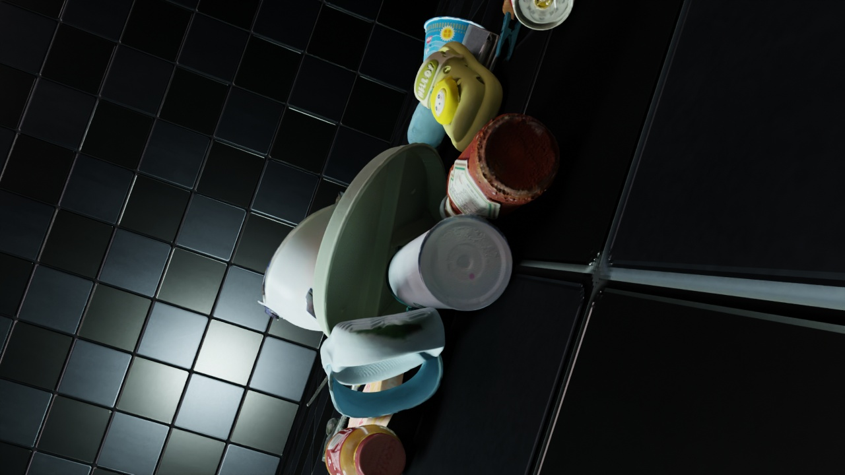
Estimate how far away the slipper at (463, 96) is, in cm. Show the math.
Edge pixels: (424, 60), (487, 123)
Real size parallel to the image plane ≈ 10.3 cm
Apparent size = √((487 − 424)² + (123 − 60)²) = 89 px
Focal length ≈ 610 px
Depth = focal length × real size ÷ apparent size = 610 × 10.3 ÷ 89 = 70.6 cm
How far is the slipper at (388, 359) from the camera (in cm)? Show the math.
Edge pixels: (321, 362), (442, 362)
Real size parallel to the image plane ≈ 10.0 cm
Apparent size = 442 − 321 = 121 px
Depth = focal length × real size ÷ apparent size = 610 × 10.0 ÷ 121 = 50.4 cm
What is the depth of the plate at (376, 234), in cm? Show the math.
Edge pixels: (405, 145), (328, 335)
Real size parallel to the image plane ≈ 21.4 cm
Apparent size = √((405 − 328)² + (335 − 145)²) = 205 px
Depth = focal length × real size ÷ apparent size = 610 × 21.4 ÷ 205 = 63.7 cm
